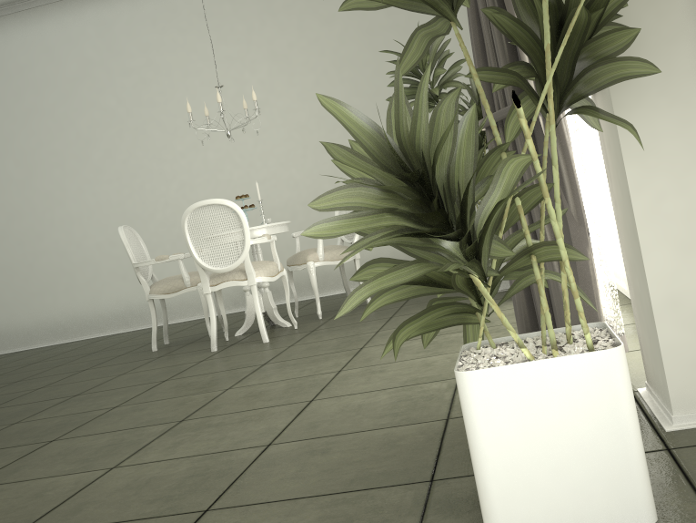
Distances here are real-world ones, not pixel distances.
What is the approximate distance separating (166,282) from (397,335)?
16.7 feet

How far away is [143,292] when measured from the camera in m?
9.28

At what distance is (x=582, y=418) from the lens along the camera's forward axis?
5.06 feet

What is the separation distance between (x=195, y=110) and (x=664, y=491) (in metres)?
7.97

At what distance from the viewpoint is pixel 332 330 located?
5651 millimetres

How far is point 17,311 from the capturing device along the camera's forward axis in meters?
9.59

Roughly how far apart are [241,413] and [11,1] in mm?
7673

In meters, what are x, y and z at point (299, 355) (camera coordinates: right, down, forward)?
(-0.28, 0.55, 4.73)

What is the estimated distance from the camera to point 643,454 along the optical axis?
1.54 m

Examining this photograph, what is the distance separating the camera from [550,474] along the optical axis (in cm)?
156

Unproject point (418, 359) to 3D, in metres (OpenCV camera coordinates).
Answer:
(0.34, 0.46, 3.84)

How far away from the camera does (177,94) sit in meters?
9.02

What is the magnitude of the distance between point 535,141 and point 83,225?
7.75 meters

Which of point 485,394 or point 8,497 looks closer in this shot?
point 485,394

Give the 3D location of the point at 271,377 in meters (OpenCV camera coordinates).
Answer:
(-0.39, 0.59, 4.15)

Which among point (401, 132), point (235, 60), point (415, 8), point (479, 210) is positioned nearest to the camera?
point (401, 132)

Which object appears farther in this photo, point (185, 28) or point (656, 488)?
point (185, 28)

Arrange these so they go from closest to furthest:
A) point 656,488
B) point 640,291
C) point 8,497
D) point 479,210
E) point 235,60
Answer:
point 479,210 < point 656,488 < point 640,291 < point 8,497 < point 235,60

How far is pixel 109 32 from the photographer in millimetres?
9121

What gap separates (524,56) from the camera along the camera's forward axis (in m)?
2.40

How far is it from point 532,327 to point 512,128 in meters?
0.88

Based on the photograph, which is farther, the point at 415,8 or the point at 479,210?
the point at 415,8

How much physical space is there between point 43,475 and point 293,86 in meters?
6.38
